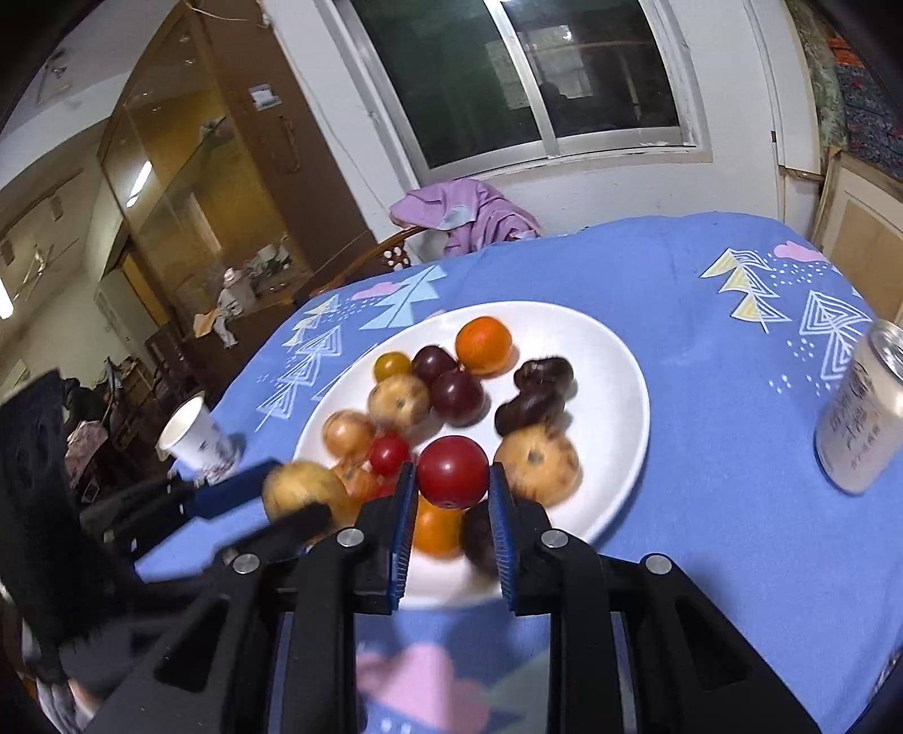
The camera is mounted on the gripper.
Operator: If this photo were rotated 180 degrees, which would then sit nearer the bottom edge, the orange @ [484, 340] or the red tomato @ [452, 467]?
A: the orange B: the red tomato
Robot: A
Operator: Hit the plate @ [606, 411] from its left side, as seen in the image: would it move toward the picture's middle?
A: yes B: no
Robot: B
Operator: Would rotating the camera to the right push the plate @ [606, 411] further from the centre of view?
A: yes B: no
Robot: B
